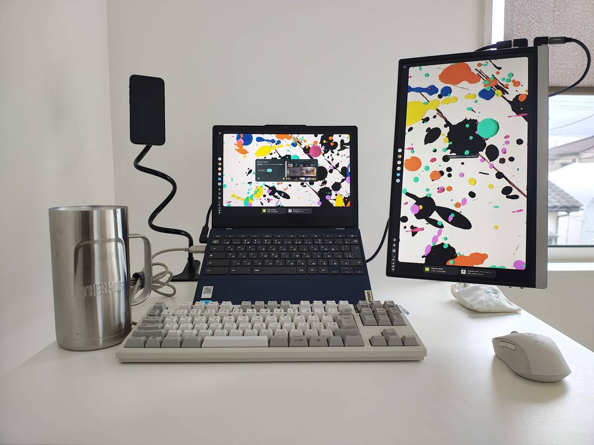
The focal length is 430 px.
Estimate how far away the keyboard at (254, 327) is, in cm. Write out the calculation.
Opposite edges: (119, 347), (425, 347)
True size ≈ 40.6 cm
Size in the image = 425 − 119 = 306 px
Distance from the camera = focal length × true size ÷ size in the image = 430 × 40.6 ÷ 306 = 57.1 cm
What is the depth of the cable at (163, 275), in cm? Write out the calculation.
Opposite edges: (132, 297), (204, 245)
True size ≈ 16.2 cm
Size in the image = √((204 − 132)² + (297 − 245)²) = 89 px
Distance from the camera = focal length × true size ÷ size in the image = 430 × 16.2 ÷ 89 = 78.3 cm
